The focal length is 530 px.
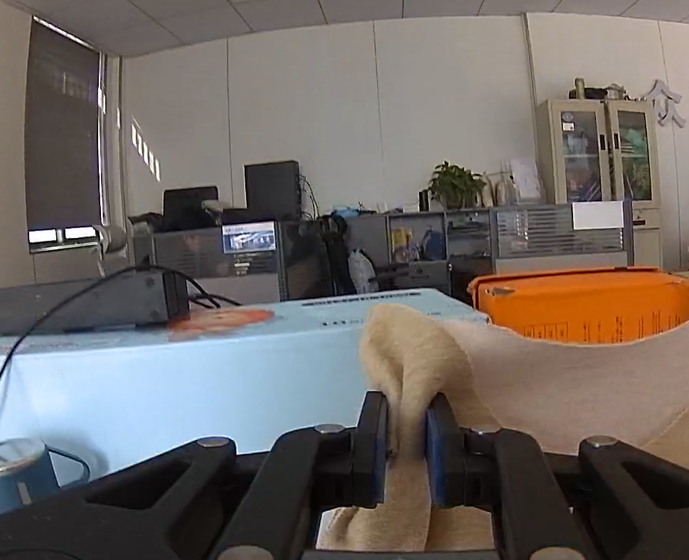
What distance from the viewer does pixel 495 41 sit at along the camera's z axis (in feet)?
12.247

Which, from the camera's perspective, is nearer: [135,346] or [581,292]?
[135,346]

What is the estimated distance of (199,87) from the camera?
13.285ft

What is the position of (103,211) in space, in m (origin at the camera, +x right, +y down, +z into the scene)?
(-1.940, -0.540, 3.947)

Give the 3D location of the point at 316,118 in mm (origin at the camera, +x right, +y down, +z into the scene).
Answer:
(-228, -1239, 3974)

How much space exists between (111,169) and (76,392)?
413.8cm

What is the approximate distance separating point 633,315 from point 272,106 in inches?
154.57

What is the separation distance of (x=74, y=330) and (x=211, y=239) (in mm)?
2044

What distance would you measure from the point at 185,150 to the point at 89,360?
405.6cm

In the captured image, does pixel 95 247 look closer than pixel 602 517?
No

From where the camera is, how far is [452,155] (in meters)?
3.880

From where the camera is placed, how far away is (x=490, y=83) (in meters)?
3.777

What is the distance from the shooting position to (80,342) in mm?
405

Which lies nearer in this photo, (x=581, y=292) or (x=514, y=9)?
(x=581, y=292)

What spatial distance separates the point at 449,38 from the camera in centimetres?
377.6

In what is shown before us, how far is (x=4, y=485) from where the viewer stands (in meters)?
0.292

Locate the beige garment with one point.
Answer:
(669,377)

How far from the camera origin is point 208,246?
244.1 centimetres
